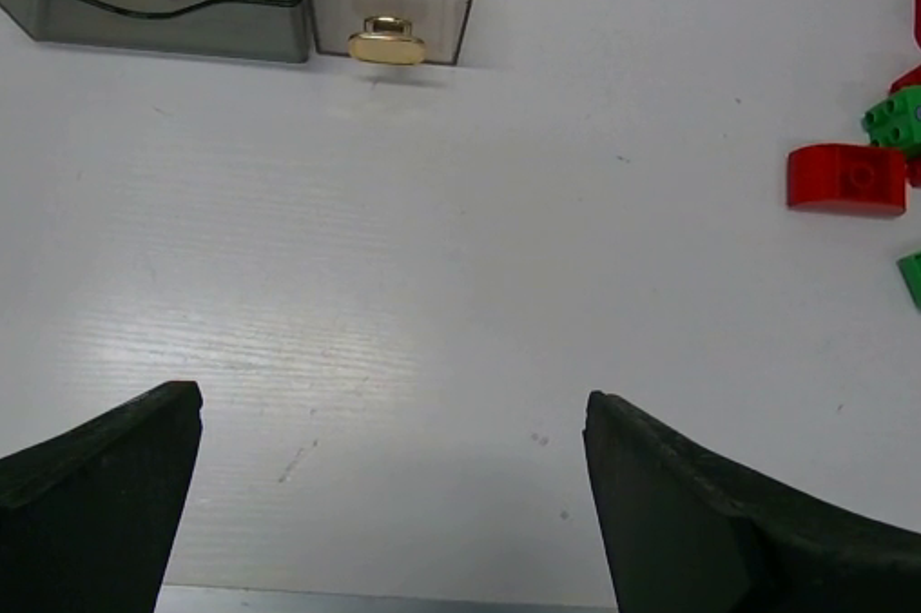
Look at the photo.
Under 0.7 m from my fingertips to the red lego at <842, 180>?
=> yes
